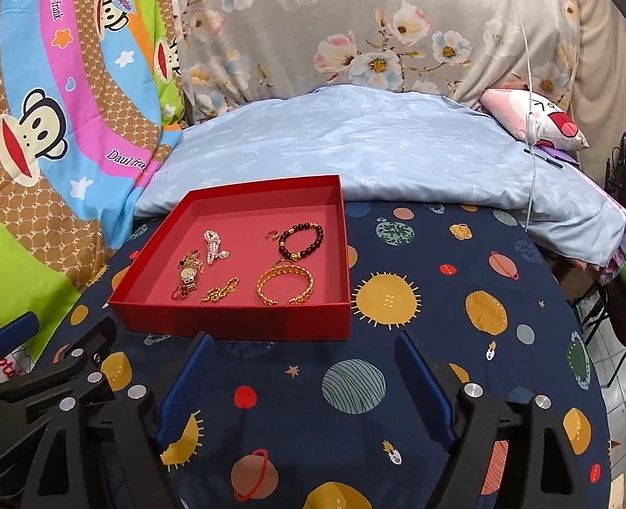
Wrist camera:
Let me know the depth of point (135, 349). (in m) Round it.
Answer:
That's 0.23 m.
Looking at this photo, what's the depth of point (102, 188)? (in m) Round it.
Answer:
Maybe 0.41 m.
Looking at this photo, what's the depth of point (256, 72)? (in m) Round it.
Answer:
It's about 0.93 m away.
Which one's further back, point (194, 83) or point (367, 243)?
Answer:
Farther: point (194, 83)
